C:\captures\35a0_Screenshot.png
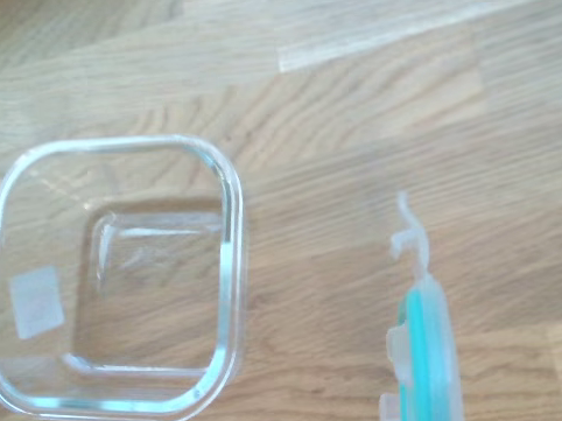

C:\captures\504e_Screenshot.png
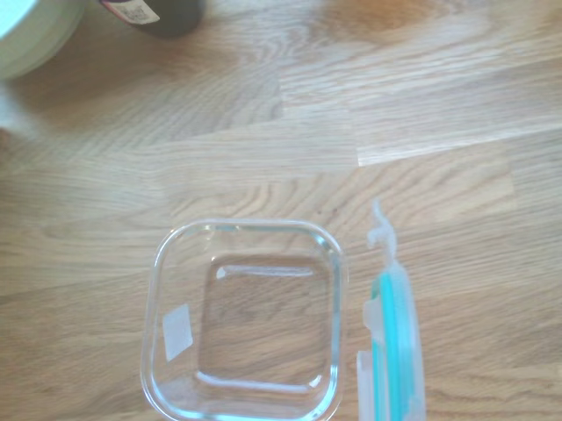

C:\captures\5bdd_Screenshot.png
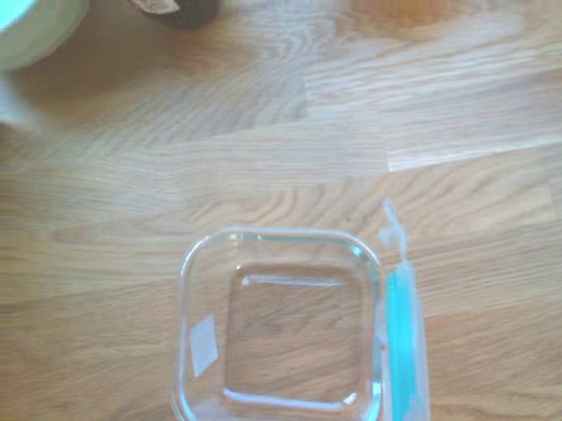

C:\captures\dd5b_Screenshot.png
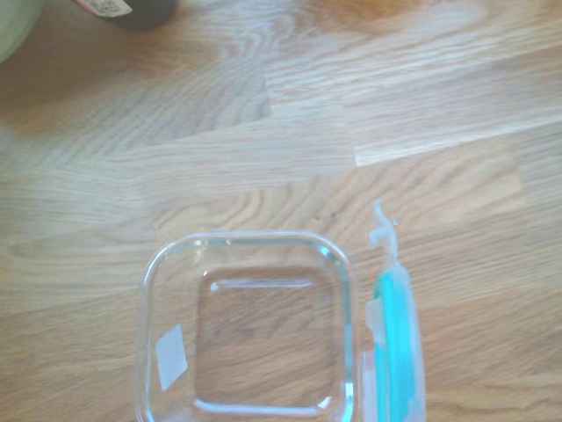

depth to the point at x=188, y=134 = 39 centimeters
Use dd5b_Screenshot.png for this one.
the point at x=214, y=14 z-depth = 40 centimeters
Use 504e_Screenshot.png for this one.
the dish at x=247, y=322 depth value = 38 centimeters
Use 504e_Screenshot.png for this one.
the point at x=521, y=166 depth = 36 centimeters
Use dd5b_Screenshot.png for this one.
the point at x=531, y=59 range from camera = 36 centimeters
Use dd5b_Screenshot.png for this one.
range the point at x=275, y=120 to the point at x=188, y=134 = 6 centimeters
